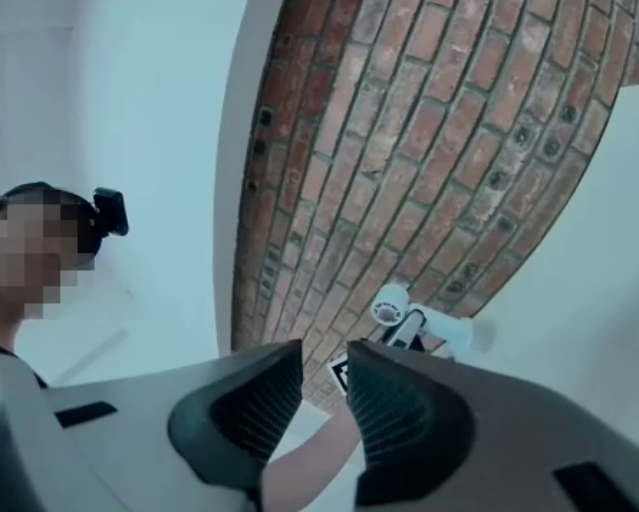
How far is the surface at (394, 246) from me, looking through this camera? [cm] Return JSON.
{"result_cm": 46.7}
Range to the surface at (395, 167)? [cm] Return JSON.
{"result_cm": 38.5}
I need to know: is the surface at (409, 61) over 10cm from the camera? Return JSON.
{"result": true}
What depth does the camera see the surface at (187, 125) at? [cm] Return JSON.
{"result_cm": 37.2}
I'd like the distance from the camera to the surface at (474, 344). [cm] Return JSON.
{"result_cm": 40.7}
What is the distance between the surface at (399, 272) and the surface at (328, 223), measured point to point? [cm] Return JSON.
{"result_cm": 20.4}
